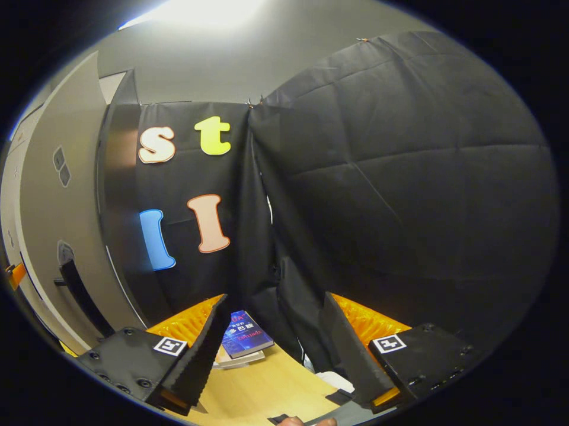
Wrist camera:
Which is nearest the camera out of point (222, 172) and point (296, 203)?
Point (296, 203)
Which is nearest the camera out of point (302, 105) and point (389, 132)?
Point (389, 132)
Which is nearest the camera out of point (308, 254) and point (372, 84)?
Point (372, 84)
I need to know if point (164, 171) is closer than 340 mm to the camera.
No
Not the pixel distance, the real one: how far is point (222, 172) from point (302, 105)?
531 mm
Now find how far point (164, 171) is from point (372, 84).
906 mm
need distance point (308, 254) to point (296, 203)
248 mm
